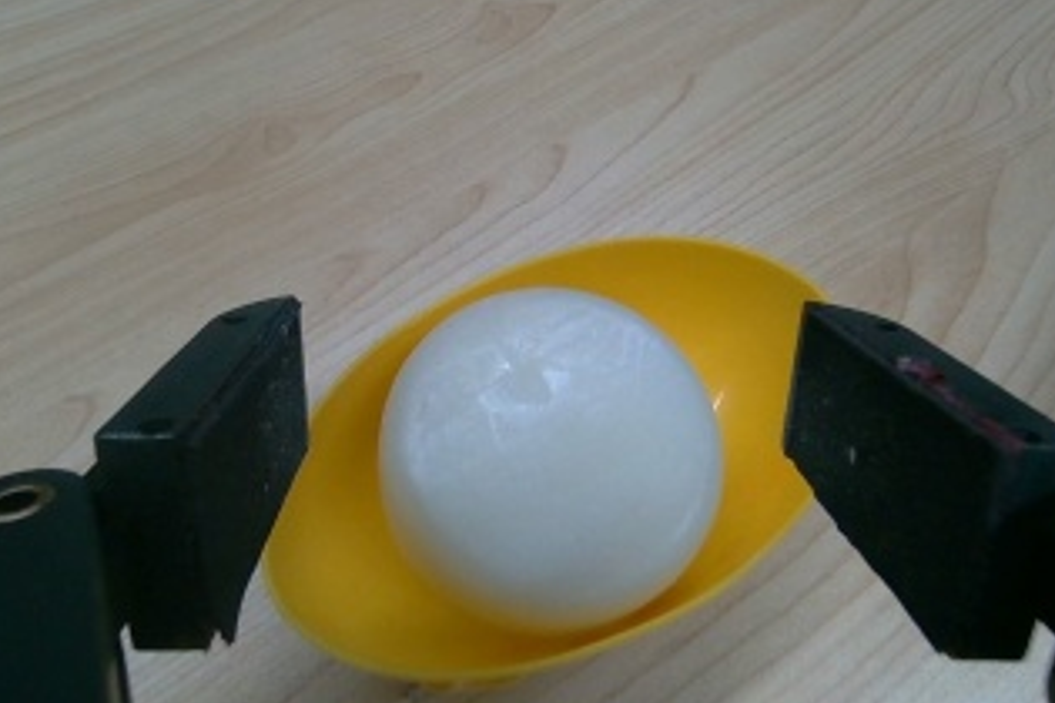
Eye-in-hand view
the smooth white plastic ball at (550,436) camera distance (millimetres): 129
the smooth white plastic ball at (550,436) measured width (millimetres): 63
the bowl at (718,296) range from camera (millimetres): 167
